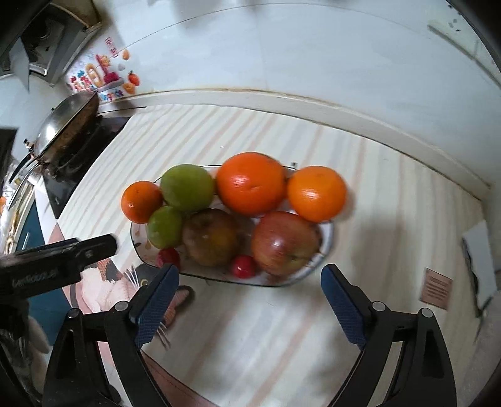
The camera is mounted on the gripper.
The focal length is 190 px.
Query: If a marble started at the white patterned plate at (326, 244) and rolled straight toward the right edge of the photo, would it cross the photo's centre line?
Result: no
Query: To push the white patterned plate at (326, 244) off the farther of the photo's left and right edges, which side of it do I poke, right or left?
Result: right
